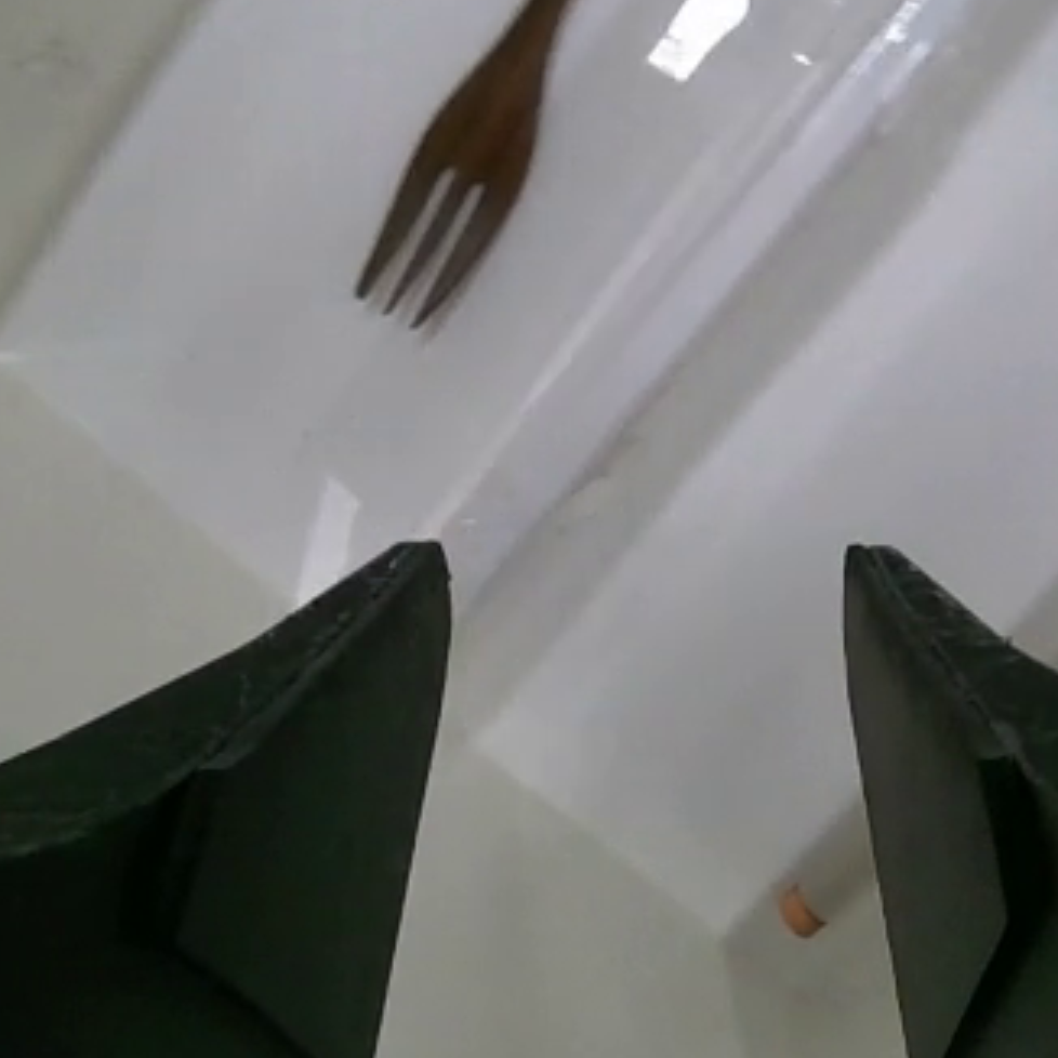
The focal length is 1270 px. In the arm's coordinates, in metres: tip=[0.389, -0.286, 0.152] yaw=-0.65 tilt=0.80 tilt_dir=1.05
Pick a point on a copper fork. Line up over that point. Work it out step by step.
Copper fork: pixel (475, 154)
Where the gripper would land: (740, 449)
Error right in the image: about -0.056 m
Error up in the image: about 0.064 m
Image right, in the arm's axes = (cos(yaw), sin(yaw)) = (cos(-0.65), sin(-0.65)) = (0.796, -0.605)
Image up, in the arm's axes = (-sin(yaw), cos(yaw)) = (0.605, 0.796)
Move = error right * image right + error up * image up = -0.056 * (0.796, -0.605) + 0.064 * (0.605, 0.796) = (-0.006, 0.085) m
New position = tip + move = (0.389, -0.286) + (-0.006, 0.085) = (0.383, -0.201) m
Length of the move = sqrt((-0.006)^2 + 0.085^2) = 0.085 m
Lined up before the move (within 0.02 m)? 0.085 >= 0.02, so no
